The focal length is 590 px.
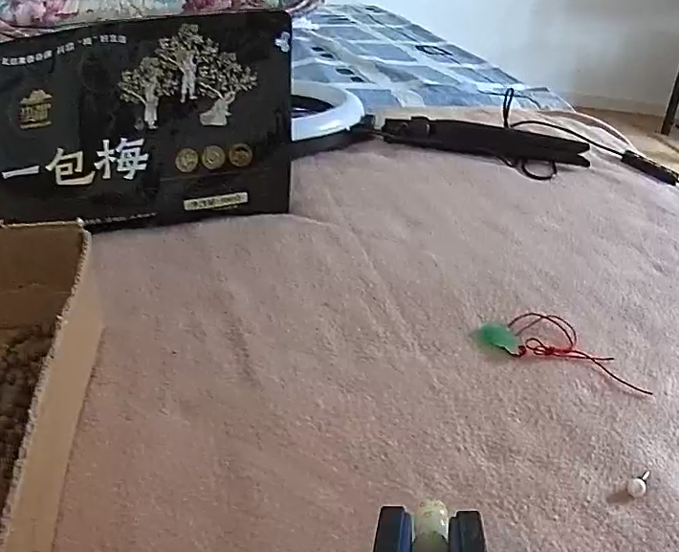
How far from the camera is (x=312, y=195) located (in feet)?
1.578

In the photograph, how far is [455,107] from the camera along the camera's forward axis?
687 mm

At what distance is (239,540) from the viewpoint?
0.219 meters

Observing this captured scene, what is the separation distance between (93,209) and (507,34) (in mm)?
1755

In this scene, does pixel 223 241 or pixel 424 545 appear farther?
pixel 223 241

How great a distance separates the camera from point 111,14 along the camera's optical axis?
100.4 cm

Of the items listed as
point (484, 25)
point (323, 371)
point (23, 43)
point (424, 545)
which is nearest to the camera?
point (424, 545)

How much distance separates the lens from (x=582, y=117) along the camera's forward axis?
2.410ft

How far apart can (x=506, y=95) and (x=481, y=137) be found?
0.971 feet

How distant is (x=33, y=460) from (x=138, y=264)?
0.217 m

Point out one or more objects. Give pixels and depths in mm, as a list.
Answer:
- small pearl earring (631, 487): 240 mm
- open cardboard box (41, 444): 197 mm
- black snack bag (137, 133): 405 mm

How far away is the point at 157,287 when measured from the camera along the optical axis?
0.364m

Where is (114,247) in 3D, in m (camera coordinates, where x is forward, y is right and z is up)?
(0.404, -0.162, 0.025)

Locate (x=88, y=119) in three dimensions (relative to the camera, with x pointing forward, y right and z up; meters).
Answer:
(0.392, -0.182, 0.118)

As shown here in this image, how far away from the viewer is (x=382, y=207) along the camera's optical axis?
467 mm

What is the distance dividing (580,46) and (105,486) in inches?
83.66

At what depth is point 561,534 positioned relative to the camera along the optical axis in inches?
8.76

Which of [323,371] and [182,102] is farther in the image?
[182,102]
